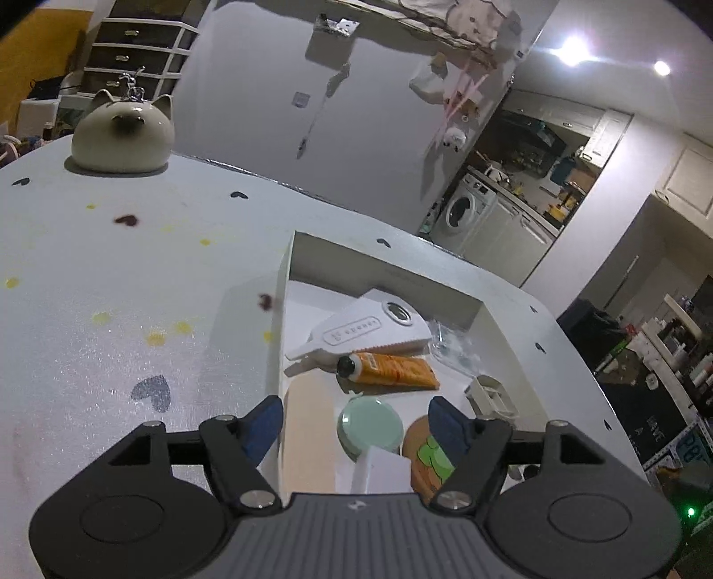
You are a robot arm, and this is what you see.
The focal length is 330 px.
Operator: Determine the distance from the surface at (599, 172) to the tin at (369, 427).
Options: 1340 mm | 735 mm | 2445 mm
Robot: 2445 mm
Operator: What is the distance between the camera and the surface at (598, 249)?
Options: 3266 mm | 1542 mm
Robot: 1542 mm
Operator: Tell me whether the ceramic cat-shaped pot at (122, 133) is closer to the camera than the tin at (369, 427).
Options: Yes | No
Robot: No
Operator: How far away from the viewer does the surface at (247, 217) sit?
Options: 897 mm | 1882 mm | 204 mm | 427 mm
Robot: 427 mm
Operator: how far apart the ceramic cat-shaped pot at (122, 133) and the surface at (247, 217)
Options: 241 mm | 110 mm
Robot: 241 mm
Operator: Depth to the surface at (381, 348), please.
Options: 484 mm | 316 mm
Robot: 316 mm
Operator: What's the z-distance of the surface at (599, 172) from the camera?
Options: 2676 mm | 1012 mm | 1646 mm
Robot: 1646 mm
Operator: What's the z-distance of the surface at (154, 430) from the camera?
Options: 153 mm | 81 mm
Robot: 81 mm
